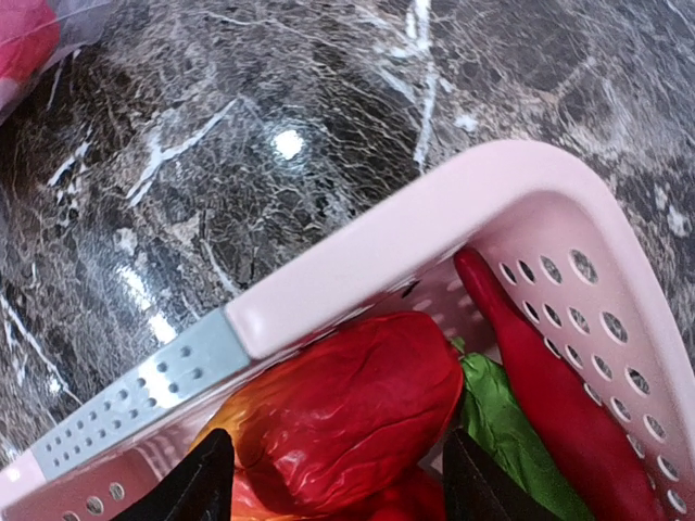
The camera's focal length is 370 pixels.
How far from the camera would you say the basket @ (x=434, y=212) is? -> 2.1 in
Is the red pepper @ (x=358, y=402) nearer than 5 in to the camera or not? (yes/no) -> yes
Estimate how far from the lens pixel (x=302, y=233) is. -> 5.7 in
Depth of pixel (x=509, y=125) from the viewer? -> 5.2 in
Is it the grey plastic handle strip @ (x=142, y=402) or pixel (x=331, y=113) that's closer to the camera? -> the grey plastic handle strip @ (x=142, y=402)
